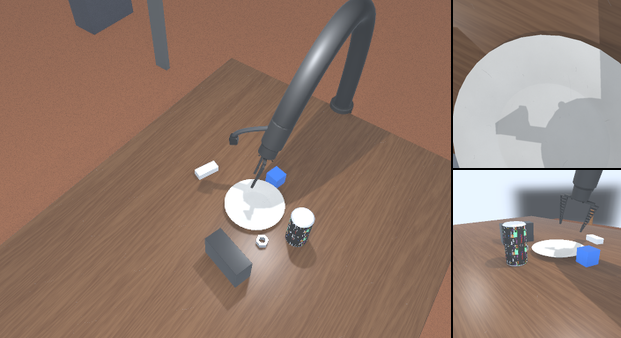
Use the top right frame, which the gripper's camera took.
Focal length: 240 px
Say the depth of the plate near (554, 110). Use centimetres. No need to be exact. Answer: Roughly 21 centimetres
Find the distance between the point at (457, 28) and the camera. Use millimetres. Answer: Roughly 245 millimetres
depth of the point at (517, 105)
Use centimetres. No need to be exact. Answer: Roughly 23 centimetres
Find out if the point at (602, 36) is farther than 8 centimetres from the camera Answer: Yes
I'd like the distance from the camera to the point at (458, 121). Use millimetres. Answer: Roughly 239 millimetres
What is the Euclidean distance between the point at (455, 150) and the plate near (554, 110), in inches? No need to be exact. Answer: Roughly 4 inches
